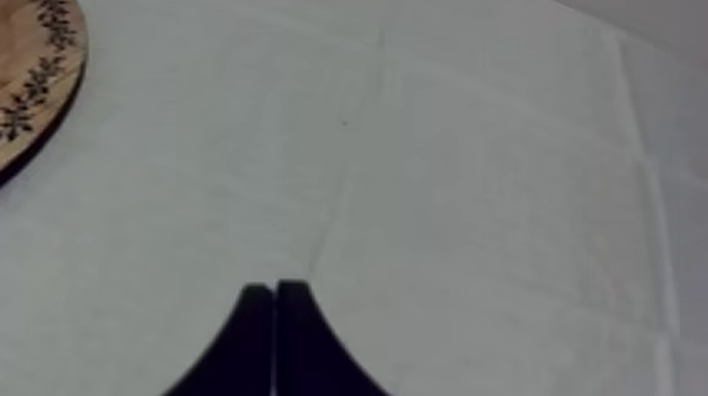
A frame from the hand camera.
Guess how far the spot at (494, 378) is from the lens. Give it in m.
0.311 m.
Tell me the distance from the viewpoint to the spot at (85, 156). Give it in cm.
32.7 cm.
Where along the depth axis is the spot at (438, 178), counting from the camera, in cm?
39.3 cm.
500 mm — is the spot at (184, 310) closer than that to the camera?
Yes.
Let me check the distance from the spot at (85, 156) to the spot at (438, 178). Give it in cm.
20.8 cm.
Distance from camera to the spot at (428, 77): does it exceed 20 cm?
Yes.
